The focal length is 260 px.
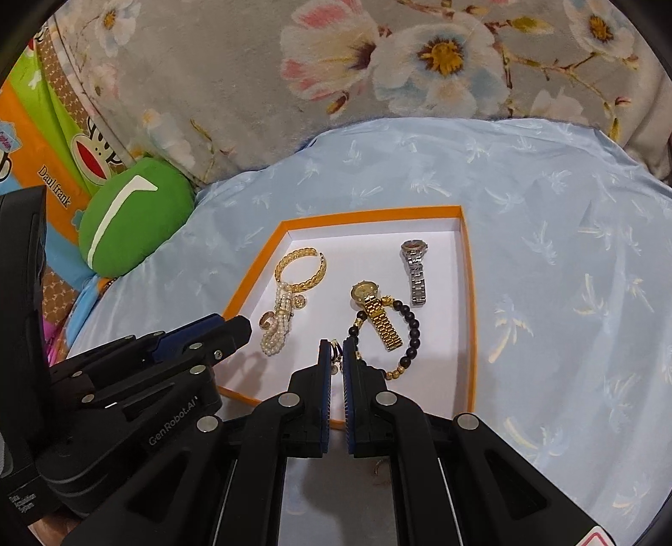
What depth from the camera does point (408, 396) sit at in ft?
0.511

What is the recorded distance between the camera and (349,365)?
97 millimetres

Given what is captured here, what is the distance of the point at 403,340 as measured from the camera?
0.187m

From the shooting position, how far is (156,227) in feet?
1.613

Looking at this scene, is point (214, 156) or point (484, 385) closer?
point (484, 385)

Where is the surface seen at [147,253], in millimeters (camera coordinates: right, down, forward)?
(-432, -49, 489)

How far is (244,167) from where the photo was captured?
1.705 feet

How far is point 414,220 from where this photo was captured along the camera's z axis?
25.6 cm

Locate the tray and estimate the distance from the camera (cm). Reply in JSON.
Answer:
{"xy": [471, 295], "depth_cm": 17.1}

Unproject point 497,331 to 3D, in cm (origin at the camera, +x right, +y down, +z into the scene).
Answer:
(12.0, 4.2, 16.5)

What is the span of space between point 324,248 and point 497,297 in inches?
7.35

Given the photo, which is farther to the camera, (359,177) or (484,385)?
(359,177)

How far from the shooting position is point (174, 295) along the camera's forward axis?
0.336 meters

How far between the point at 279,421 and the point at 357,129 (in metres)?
0.440

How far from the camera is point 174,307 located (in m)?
0.314

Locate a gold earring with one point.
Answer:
(335, 353)

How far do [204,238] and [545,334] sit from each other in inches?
18.91

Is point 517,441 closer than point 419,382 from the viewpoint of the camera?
Yes

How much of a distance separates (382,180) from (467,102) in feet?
0.704
